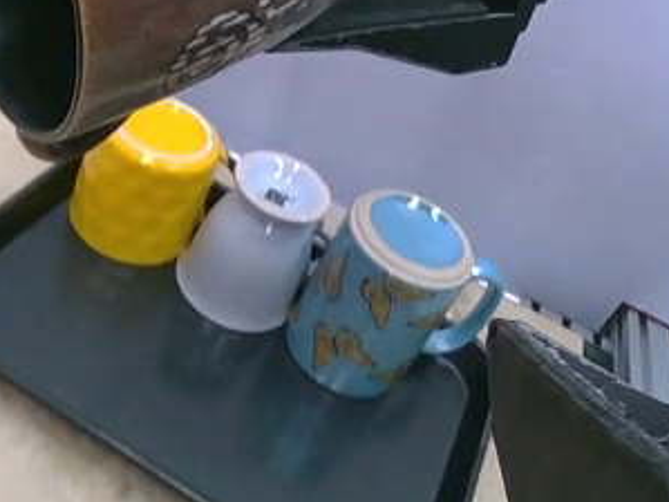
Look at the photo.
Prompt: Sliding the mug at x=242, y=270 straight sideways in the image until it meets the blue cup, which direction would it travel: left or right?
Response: right

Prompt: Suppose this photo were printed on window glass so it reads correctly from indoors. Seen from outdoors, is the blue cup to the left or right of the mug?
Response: left

